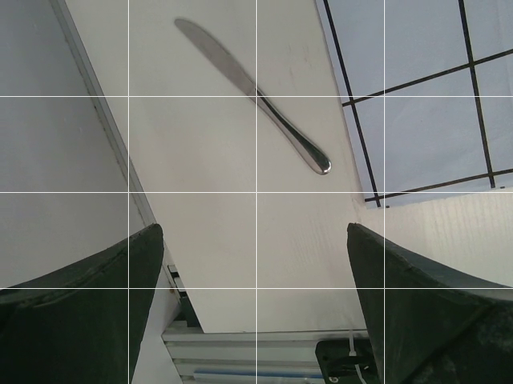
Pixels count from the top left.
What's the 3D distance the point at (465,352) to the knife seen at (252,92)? 0.245 m
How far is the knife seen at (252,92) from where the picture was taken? 0.273 m
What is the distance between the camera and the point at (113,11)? 0.294 m
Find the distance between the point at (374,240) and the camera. 0.118 m
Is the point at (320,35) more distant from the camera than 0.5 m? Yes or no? no
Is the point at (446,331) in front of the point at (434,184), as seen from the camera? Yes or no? yes
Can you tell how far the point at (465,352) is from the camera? 0.066 m
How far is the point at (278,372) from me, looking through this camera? 0.378 m
